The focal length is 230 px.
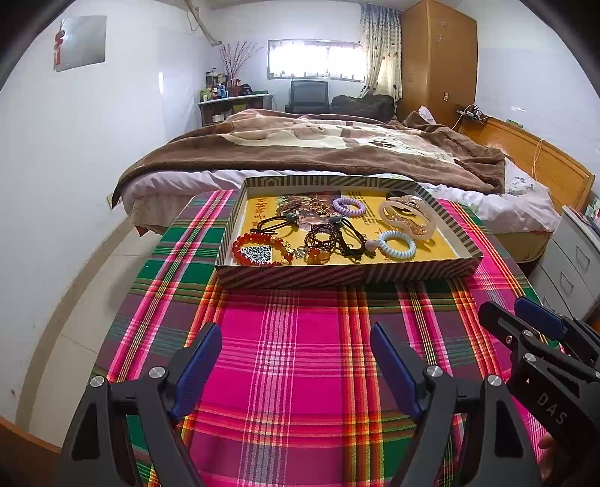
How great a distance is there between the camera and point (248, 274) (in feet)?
0.723

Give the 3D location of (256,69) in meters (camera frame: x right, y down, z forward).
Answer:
(-0.475, -2.242, 1.944)

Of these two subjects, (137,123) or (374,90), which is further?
(374,90)

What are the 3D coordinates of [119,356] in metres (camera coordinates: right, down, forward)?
(-0.179, 0.094, 0.165)

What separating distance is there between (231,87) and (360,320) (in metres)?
2.832

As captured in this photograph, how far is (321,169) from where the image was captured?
63.2 cm

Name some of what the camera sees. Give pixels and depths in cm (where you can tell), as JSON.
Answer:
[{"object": "red bead bracelet", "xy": [259, 249]}, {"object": "shallow striped box", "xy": [349, 275], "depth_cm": 22.8}, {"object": "purple coil tie", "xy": [349, 206]}, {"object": "bed", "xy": [338, 150], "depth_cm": 77.5}, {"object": "blue coil tie", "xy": [396, 245]}, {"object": "pale clip", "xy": [407, 219], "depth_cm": 30.9}]

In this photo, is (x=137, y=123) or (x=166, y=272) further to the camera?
(x=137, y=123)

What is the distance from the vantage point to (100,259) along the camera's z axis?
0.995 m

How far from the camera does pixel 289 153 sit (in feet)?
2.355

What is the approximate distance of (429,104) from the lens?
1.438 meters

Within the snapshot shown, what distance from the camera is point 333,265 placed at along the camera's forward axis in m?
0.215

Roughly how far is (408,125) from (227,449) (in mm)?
2214

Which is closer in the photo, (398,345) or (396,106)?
(398,345)

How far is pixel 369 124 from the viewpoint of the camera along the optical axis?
4.935 ft

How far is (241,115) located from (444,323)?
173.3cm

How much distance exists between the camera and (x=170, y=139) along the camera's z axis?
1.566m

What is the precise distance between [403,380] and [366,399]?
0.103 m
